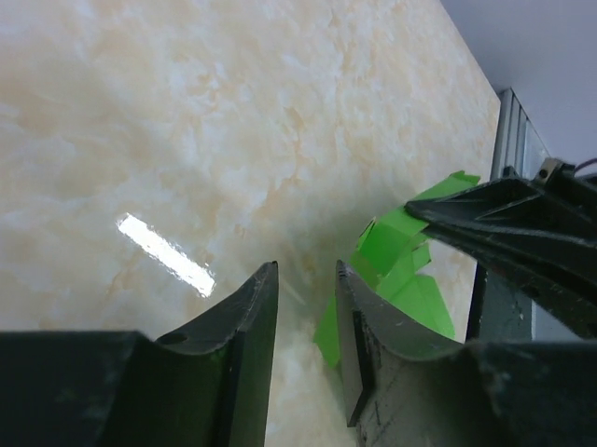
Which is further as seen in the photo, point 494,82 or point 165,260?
point 494,82

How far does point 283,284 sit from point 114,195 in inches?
4.46

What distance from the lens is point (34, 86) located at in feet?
0.56

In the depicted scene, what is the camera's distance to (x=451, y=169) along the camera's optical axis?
44.0cm

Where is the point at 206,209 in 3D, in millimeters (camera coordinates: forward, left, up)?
(215, 57, 9)

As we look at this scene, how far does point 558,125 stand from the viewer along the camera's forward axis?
2.278 ft

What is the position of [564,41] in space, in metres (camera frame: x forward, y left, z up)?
(0.590, -0.428, 0.300)

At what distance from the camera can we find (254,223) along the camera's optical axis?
0.772ft

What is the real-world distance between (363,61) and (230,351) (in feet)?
1.20

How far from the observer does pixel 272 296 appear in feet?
0.40

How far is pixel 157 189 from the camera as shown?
0.20 metres

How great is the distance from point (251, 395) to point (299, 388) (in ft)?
0.54

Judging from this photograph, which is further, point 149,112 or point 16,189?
point 149,112

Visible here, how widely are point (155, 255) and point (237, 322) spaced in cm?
12.2

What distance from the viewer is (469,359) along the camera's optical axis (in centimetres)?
3.3

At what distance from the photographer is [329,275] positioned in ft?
0.88

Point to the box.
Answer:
(401,262)

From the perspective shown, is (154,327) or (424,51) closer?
(154,327)
